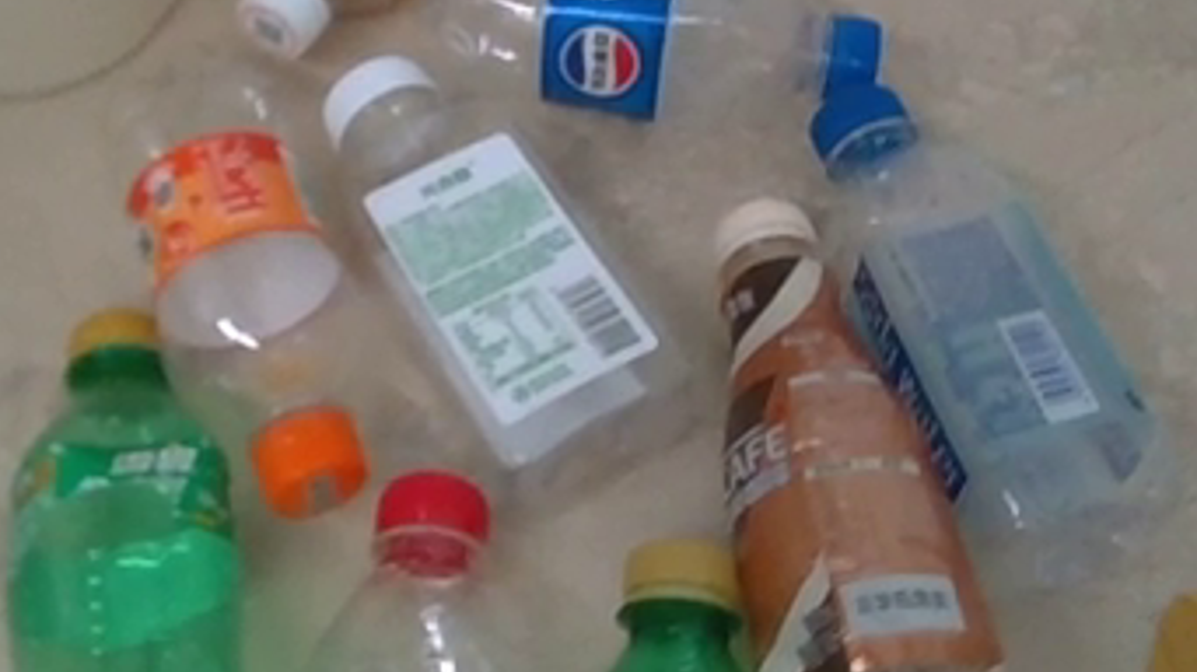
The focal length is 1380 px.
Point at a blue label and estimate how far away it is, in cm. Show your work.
Position in the image: (603, 36)
Edge pixels: (544, 15), (668, 38)
Size in the image = √((668 − 544)² + (38 − 15)²) = 126 px
True size ≈ 4.2 cm
Depth = focal length × true size / size in the image = 1380 × 4.2 / 126 = 46.0 cm
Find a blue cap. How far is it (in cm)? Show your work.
Position in the image: (862, 124)
Edge pixels: (815, 142), (903, 109)
Size in the image = √((903 − 815)² + (142 − 109)²) = 94 px
True size ≈ 3.0 cm
Depth = focal length × true size / size in the image = 1380 × 3.0 / 94 = 44.0 cm
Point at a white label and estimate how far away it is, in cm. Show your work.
Position in the image: (533, 323)
Edge pixels: (430, 325), (576, 228)
Size in the image = √((576 − 430)² + (325 − 228)²) = 175 px
True size ≈ 5.4 cm
Depth = focal length × true size / size in the image = 1380 × 5.4 / 175 = 42.6 cm
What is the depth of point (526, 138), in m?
0.496
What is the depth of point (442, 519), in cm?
37.6
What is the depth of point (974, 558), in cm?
36.8
